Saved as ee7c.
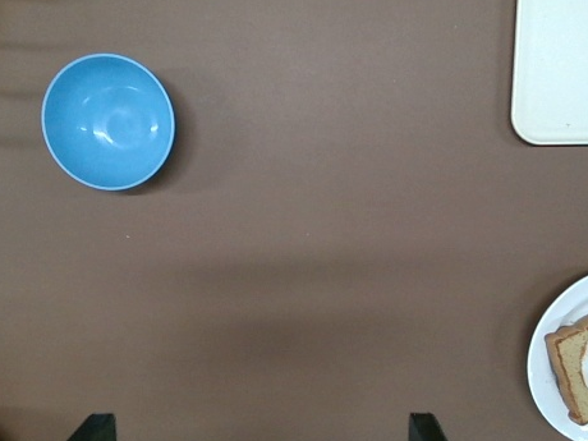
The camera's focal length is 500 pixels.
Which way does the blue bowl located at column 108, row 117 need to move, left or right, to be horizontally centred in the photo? Right.
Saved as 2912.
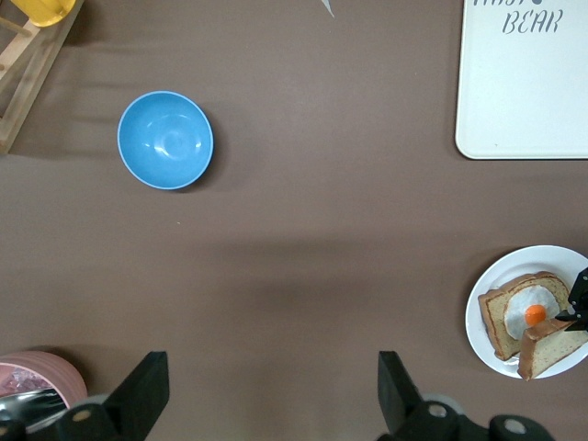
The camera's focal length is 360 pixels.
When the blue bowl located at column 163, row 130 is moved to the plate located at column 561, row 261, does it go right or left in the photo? Right.
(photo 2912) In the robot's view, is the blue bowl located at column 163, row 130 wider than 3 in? Yes.
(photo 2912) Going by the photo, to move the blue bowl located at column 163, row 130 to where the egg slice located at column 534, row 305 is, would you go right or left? Right.
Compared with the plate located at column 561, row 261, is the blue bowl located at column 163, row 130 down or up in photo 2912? Up.
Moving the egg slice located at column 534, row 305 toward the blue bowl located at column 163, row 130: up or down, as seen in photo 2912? Up.
